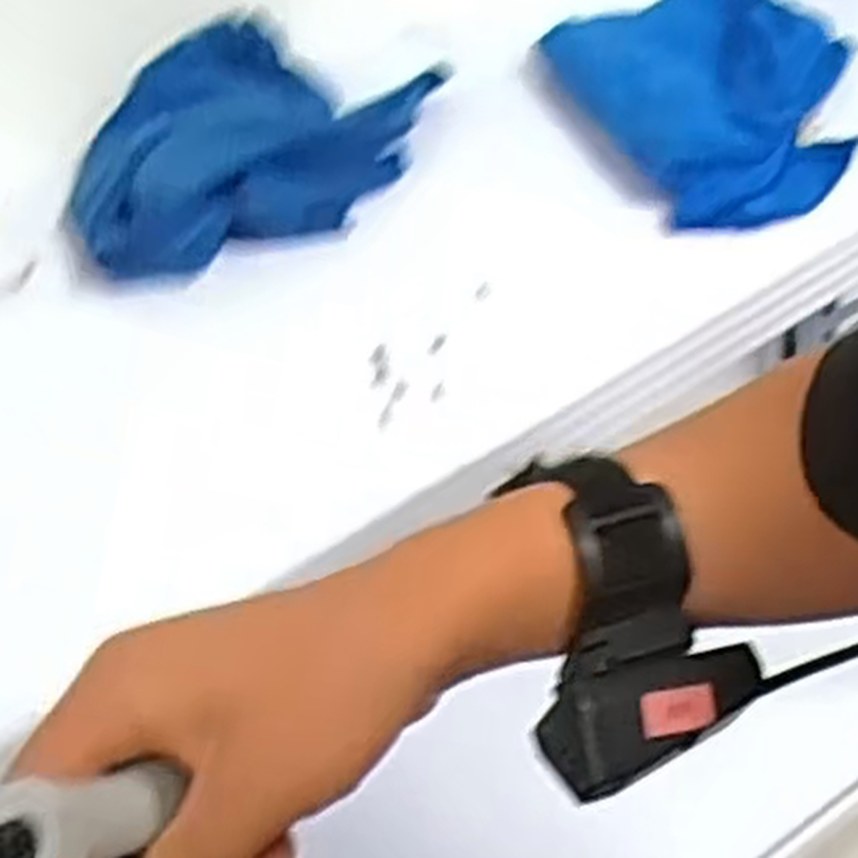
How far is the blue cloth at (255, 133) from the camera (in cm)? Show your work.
Endpoints: (77, 166), (406, 163)
Real size: about 21.1 cm
Apparent size = sqrt((406 - 77)^2 + (166 - 163)^2) = 329 px
Focal length: about 1290 px
Depth = focal length * real size / apparent size = 1290 * 21.1 / 329 = 82.7 cm
